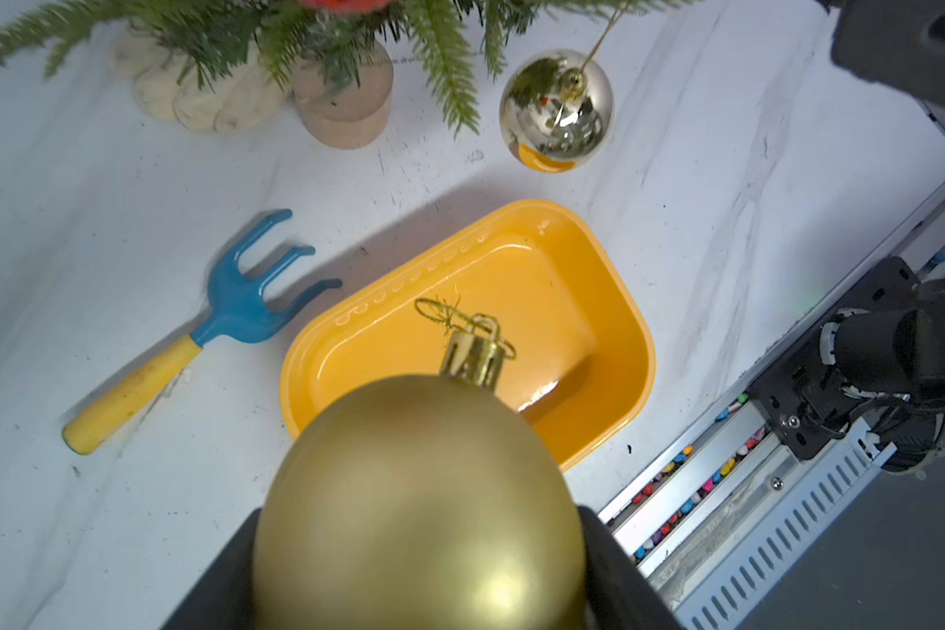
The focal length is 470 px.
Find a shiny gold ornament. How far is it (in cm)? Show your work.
Position in the image: (557, 109)
Opposite edges: (500, 111), (613, 111)
Size in the image = 613 - 500 = 113 px
Actual size ≈ 5.8 cm
Distance from the camera = focal length * actual size / size in the image = 470 * 5.8 / 113 = 24.1 cm
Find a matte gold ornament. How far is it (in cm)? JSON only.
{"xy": [419, 470], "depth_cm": 6.8}
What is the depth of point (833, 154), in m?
0.458
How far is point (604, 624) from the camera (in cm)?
6.4
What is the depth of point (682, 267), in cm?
41.8
